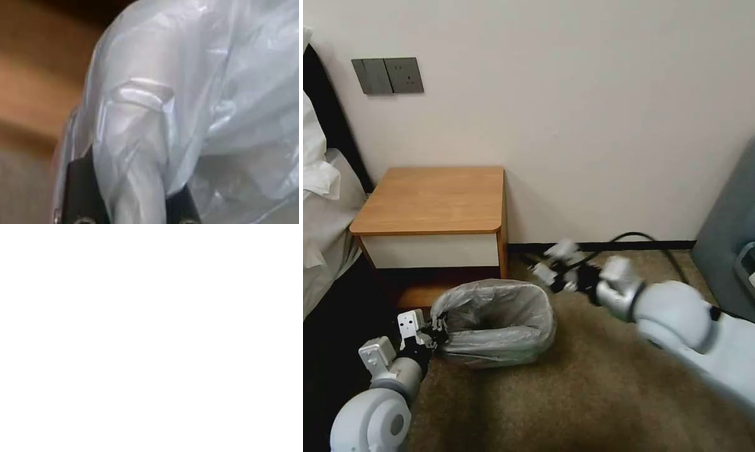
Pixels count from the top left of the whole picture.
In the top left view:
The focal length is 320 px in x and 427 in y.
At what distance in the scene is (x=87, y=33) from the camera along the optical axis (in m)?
0.56

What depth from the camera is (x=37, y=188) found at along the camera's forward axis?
44.6 cm

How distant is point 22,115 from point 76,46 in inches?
6.05

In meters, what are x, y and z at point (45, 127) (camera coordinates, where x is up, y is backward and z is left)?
(-0.015, -0.424, 0.143)

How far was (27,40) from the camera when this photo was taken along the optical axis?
48.3 centimetres

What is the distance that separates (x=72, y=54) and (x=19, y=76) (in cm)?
10.2

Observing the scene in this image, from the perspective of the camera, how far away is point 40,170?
46.2cm

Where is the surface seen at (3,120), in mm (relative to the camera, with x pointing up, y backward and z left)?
(-8, -398, 192)

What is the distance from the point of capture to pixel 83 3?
0.60m

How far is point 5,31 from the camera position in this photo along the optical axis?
1.542 feet

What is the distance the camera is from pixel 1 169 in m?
0.43

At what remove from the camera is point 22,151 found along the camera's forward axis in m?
0.45

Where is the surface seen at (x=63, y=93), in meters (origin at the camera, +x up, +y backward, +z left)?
(0.021, -0.468, 0.130)

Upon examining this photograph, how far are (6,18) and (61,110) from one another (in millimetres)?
149

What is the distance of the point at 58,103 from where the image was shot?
0.45 metres
